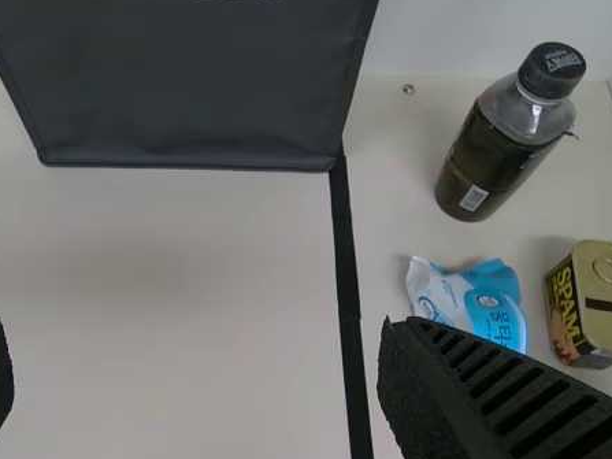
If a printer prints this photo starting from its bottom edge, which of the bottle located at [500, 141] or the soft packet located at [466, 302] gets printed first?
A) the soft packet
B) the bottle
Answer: A
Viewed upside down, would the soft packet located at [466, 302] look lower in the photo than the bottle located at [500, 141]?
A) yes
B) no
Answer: B
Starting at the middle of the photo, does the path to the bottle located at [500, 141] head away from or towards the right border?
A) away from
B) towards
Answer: B
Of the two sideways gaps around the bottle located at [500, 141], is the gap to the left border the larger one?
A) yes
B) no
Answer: A
